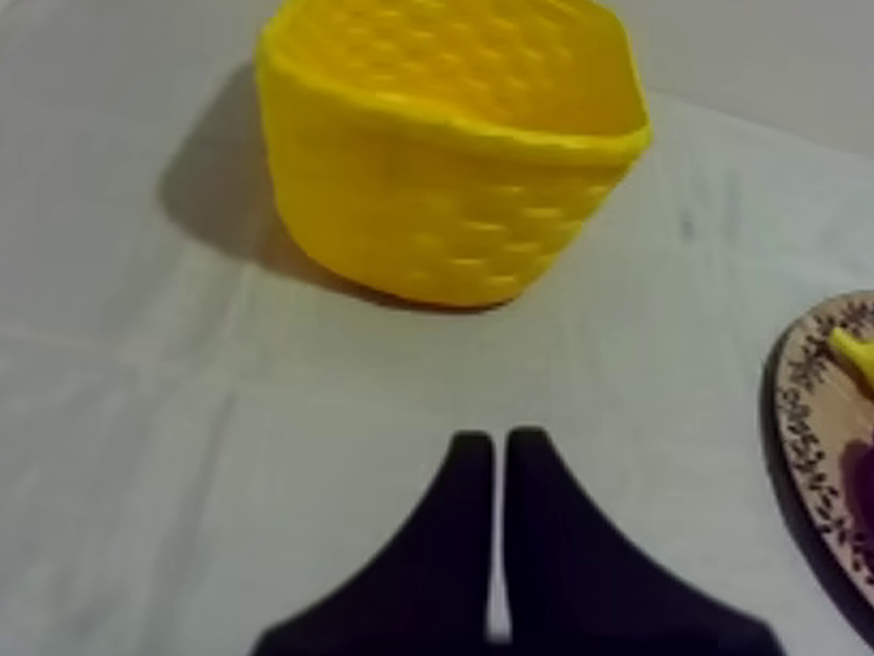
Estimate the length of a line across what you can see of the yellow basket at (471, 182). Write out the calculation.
True size ≈ 17.1 cm
Opposite edges: (260, 71), (617, 181)
Size in pixels = √((617 − 260)² + (181 − 71)²) = 374 px
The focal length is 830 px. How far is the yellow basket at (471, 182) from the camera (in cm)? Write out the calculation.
Distance from the camera = focal length × true size / size in pixels = 830 × 17.1 / 374 = 37.9 cm
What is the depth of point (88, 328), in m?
0.350
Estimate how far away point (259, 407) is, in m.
0.346
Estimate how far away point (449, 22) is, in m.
0.539
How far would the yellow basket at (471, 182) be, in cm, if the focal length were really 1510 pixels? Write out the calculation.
Distance from the camera = focal length × true size / size in pixels = 1510 × 17.1 / 374 = 69.0 cm
